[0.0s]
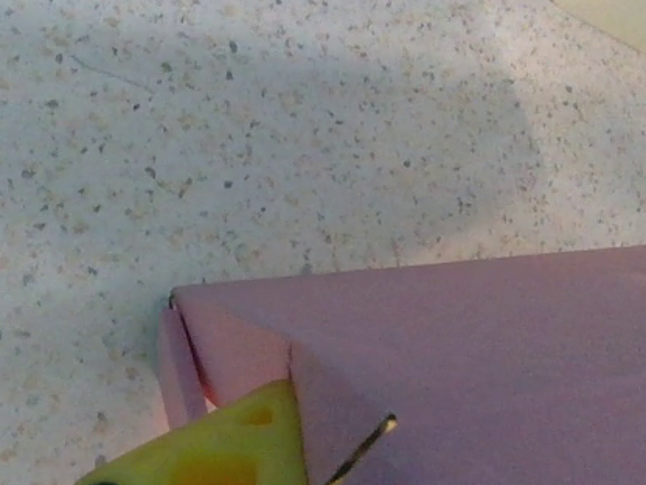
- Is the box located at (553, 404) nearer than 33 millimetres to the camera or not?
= nope
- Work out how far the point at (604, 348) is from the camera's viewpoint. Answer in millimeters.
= 87
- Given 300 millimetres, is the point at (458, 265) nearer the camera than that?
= yep
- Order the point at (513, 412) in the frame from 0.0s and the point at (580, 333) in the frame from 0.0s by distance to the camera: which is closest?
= point at (513, 412) in the frame from 0.0s
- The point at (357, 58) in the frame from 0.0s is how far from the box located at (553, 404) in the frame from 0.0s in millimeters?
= 192
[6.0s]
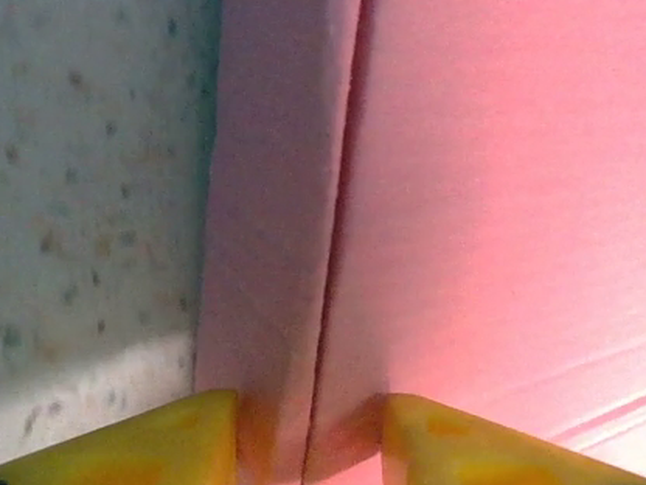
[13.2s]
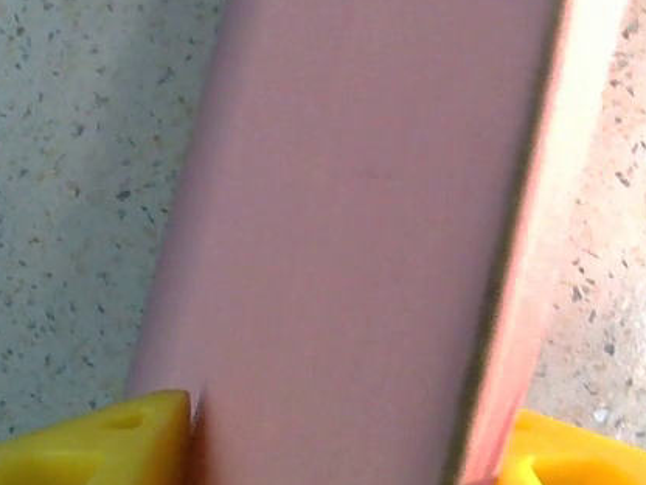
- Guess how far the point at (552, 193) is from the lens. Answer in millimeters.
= 59
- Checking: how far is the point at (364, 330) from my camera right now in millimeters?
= 69
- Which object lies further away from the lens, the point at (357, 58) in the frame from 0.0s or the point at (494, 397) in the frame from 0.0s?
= point at (357, 58) in the frame from 0.0s
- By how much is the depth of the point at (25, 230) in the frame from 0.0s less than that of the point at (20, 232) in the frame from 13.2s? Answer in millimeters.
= 26
